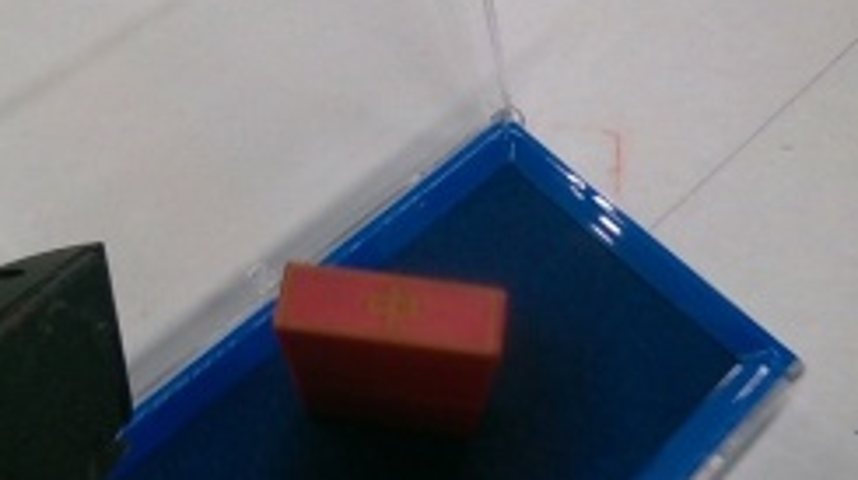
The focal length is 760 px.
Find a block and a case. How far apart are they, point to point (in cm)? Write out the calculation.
Block: pixel (397, 345), depth ~ 10.9 cm
Case: pixel (688, 450), depth ~ 14.6 cm
Gap in the image plane ~ 5.7 cm
Depth gap = 14.6 - 10.9 = 3.7 cm
Total distance = sqrt(gap in the image plane**2 + depth gap**2) = sqrt(5.7**2 + 3.7**2) = 6.8 cm
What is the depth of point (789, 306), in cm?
17.6
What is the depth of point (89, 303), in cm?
8.1
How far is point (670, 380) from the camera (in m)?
0.151
